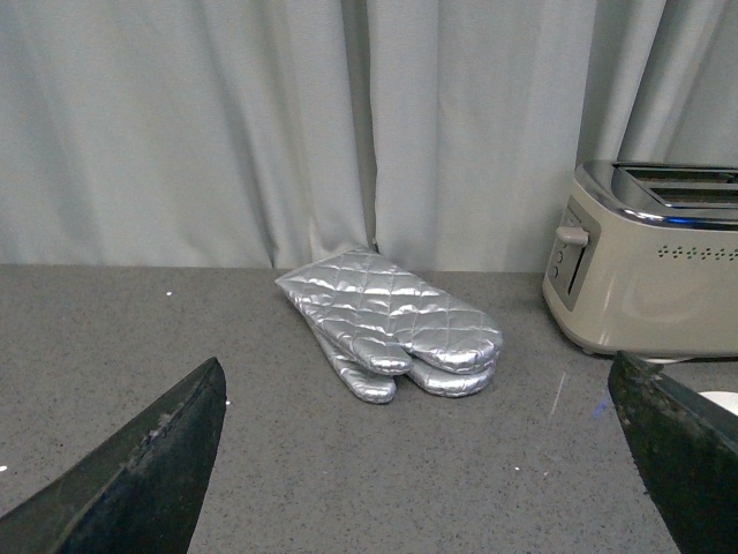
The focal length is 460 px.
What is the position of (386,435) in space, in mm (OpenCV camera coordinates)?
(17, 142, 431)

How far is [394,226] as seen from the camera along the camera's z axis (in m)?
0.635

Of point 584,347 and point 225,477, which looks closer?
point 225,477

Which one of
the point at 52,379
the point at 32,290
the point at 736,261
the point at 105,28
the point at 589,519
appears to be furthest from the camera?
the point at 32,290

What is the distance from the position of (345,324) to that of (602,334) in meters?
0.285

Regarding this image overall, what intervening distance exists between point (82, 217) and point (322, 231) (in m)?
0.340

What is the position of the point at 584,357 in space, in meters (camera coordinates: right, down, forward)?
(0.251, 0.086, 0.534)

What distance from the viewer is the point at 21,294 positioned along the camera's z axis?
61.0 cm

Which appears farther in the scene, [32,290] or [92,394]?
[32,290]

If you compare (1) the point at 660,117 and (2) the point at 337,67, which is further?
(1) the point at 660,117

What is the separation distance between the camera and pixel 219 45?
0.527 metres

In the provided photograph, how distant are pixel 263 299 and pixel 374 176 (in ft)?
0.729

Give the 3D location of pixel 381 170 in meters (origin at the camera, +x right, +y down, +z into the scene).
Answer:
(0.016, -0.144, 0.584)

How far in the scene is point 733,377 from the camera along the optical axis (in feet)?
1.668

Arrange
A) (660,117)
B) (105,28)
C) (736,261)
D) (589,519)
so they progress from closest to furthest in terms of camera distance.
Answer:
1. (589,519)
2. (736,261)
3. (105,28)
4. (660,117)

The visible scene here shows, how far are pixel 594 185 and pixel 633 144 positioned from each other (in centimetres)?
17.4

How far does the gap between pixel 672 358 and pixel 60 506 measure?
0.608 metres

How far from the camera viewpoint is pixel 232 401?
0.463 m

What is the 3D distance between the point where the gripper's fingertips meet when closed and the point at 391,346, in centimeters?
37.7

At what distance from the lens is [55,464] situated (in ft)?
1.296

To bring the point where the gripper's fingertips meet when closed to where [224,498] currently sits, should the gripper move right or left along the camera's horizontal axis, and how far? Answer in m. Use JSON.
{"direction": "left", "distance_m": 0.128}

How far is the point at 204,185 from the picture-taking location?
0.617m

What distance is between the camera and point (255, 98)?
1.853 ft

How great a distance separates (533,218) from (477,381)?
0.914 feet

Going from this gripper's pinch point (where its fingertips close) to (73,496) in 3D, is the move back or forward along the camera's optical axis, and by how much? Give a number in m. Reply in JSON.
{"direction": "back", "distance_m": 0.040}

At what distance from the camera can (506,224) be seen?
25.47 inches

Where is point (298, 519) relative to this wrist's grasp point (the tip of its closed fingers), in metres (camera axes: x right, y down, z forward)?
(-0.066, 0.167, 0.257)
